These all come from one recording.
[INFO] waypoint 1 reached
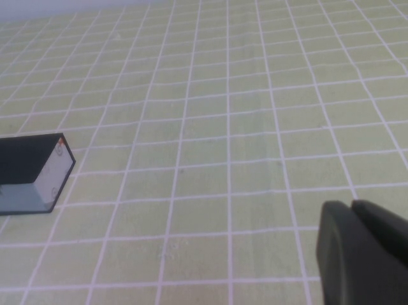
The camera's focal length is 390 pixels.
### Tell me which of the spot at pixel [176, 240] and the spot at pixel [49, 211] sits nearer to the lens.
spot at pixel [176, 240]

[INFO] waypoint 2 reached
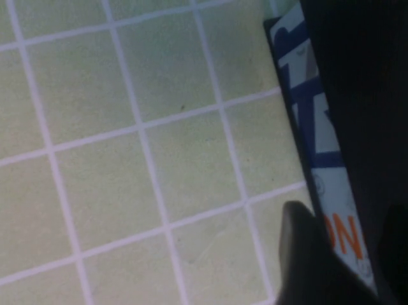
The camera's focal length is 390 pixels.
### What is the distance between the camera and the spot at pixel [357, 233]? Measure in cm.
17

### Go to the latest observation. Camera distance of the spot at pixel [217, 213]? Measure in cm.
19

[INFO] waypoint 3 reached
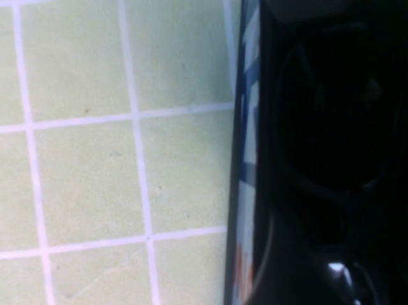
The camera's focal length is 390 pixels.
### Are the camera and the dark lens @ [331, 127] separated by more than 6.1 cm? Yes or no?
Yes

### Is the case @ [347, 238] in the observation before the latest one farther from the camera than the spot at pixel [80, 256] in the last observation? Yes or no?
Yes

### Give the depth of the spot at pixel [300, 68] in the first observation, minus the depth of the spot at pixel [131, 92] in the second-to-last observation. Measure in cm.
30

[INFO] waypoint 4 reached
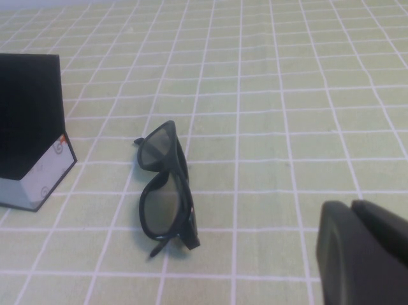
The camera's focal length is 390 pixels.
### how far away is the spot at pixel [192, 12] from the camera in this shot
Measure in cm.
69

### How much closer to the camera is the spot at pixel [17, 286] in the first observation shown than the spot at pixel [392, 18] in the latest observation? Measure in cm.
28

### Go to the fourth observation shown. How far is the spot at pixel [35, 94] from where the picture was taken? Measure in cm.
35

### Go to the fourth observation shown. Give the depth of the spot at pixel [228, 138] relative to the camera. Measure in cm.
39

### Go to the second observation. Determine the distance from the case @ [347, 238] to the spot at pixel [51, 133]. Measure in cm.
14

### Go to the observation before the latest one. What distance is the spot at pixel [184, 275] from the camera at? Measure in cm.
15

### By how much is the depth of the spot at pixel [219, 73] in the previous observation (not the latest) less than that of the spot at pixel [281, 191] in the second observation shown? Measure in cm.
4

